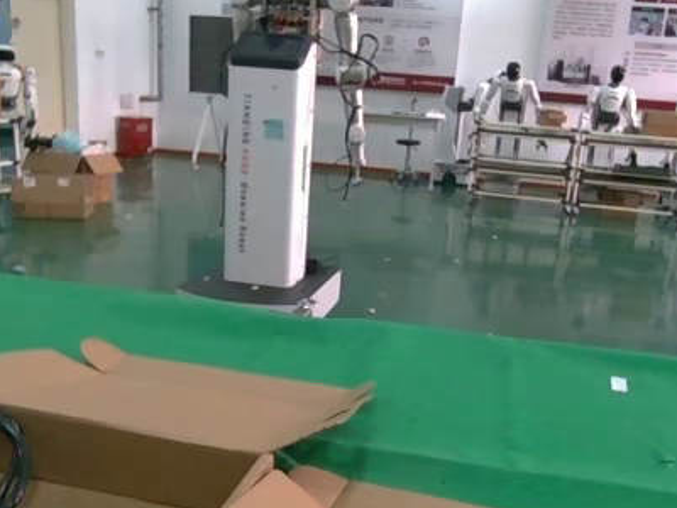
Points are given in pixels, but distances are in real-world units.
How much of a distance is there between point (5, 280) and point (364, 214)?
4.45 metres

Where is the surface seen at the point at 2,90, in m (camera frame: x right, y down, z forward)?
(-2.462, -1.196, 5.065)

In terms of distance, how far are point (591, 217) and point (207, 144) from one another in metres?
4.09

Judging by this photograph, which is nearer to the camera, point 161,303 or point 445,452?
point 445,452

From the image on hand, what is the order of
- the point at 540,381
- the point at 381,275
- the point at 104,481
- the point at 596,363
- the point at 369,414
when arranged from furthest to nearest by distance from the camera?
the point at 381,275 → the point at 596,363 → the point at 540,381 → the point at 369,414 → the point at 104,481

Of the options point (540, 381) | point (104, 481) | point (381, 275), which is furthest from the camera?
point (381, 275)

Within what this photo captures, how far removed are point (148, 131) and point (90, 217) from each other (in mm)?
2447

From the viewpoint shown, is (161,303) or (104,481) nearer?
(104,481)

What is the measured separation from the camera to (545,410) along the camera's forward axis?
611 millimetres

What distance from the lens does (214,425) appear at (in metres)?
0.54

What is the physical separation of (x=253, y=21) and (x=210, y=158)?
15.860 feet

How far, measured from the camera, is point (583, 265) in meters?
4.26

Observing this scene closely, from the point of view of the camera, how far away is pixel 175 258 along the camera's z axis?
13.600 feet

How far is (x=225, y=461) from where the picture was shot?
433mm

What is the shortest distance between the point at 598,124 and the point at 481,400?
601.4 cm

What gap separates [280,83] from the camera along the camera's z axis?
2.49m

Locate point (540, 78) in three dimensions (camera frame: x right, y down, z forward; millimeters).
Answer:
(2004, -1732, 6522)

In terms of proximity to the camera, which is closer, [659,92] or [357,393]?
[357,393]

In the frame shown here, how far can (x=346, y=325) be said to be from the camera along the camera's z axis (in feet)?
2.67

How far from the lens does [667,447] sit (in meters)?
0.55

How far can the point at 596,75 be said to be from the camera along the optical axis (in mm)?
6391

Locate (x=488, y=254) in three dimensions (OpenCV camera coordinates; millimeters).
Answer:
(1000, 7, 4382)

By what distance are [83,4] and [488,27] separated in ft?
12.69
